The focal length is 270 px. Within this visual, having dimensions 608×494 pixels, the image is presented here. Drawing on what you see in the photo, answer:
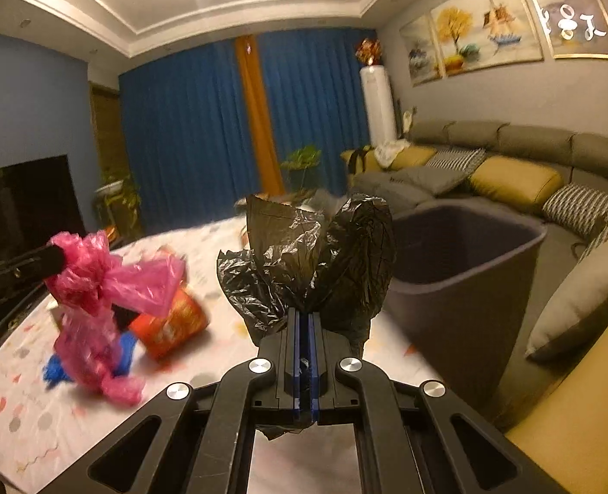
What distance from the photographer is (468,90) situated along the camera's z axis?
67.71 inches

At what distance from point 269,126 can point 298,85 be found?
0.656m

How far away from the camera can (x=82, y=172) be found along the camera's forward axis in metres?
1.798

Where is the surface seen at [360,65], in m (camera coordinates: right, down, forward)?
(0.756, -2.400, 2.901)

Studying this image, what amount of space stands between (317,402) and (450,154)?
2.240m

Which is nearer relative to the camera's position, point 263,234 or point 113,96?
point 263,234

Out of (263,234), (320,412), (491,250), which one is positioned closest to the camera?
(320,412)

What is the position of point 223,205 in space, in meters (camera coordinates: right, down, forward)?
(-1.022, -0.523, 3.269)

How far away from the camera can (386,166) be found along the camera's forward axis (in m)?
2.502

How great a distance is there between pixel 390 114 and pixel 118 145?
3.428 m

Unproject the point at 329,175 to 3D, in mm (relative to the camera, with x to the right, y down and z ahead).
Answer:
(326, -923, 3355)

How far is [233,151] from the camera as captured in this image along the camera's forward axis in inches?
120.85

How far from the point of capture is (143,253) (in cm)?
60.4

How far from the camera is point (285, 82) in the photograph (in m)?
2.878

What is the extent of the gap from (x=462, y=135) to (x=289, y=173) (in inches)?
60.19

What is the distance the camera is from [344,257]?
116 mm

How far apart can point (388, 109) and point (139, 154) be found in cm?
319.2

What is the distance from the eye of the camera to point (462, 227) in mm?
367

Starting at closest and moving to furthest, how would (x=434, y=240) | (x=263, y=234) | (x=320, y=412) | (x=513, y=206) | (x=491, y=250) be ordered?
1. (x=320, y=412)
2. (x=263, y=234)
3. (x=491, y=250)
4. (x=434, y=240)
5. (x=513, y=206)

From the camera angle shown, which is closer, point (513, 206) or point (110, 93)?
point (513, 206)

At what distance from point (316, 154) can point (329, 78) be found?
6.947ft

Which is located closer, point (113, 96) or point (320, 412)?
point (320, 412)

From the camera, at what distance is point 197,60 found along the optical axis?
8.495 ft
